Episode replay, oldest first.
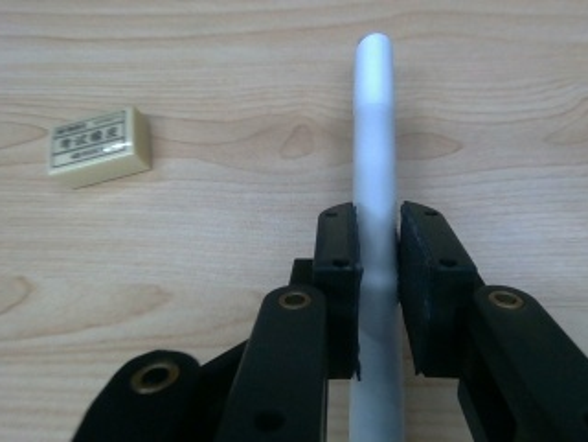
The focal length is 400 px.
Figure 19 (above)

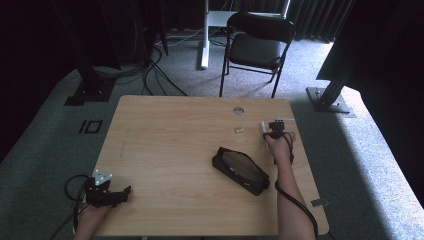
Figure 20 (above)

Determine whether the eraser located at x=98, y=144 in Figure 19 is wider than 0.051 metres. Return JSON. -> {"answer": false}
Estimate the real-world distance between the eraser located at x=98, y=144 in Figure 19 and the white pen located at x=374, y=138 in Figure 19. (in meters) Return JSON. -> {"answer_m": 0.101}
